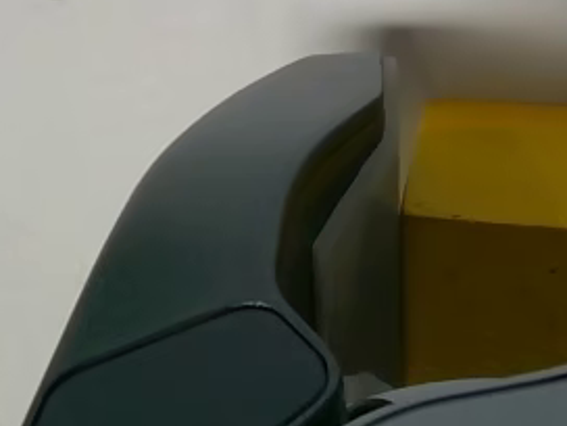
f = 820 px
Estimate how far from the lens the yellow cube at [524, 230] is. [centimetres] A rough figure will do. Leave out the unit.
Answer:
11
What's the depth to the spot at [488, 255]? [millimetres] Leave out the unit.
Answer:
117
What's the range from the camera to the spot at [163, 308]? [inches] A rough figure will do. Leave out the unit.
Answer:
3
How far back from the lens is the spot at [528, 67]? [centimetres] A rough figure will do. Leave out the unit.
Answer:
14
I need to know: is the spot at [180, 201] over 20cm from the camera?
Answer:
No.
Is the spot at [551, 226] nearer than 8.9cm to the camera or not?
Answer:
No.
